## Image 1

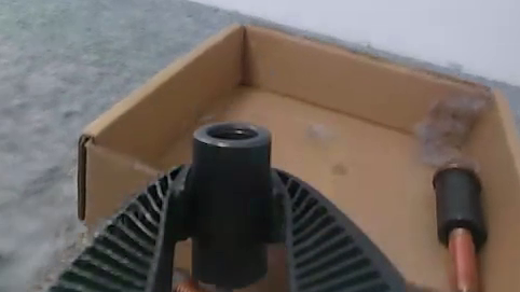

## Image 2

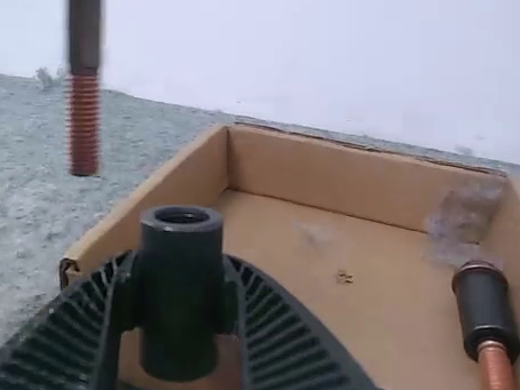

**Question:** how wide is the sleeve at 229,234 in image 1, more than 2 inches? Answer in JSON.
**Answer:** {"result": false}

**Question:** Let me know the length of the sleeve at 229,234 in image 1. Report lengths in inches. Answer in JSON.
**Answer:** {"result_in": 1.6}

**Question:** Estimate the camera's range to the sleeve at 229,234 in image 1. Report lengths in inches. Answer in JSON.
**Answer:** {"result_in": 4.5}

